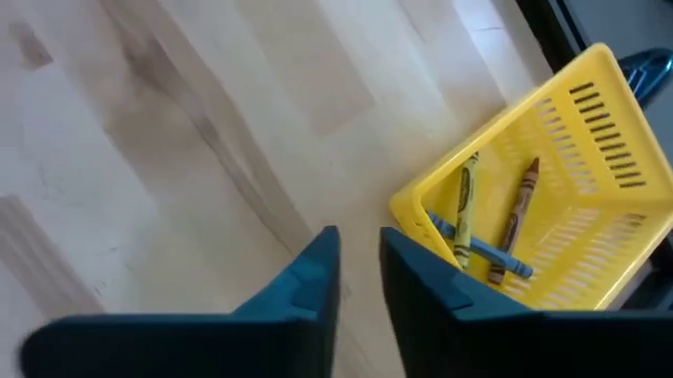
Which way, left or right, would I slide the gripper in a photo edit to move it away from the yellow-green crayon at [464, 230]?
left
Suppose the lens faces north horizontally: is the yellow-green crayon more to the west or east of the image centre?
east
